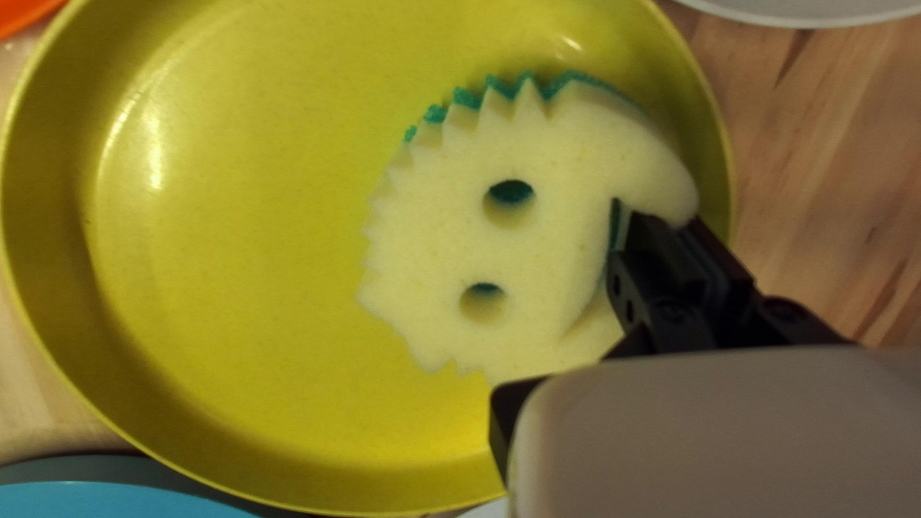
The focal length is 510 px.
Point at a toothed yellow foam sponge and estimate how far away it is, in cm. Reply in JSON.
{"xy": [513, 164], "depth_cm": 13.7}
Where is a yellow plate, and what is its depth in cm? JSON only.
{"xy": [212, 112], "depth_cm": 16.6}
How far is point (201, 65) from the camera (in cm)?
15.9
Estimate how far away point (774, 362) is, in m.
0.077
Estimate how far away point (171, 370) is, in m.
0.217
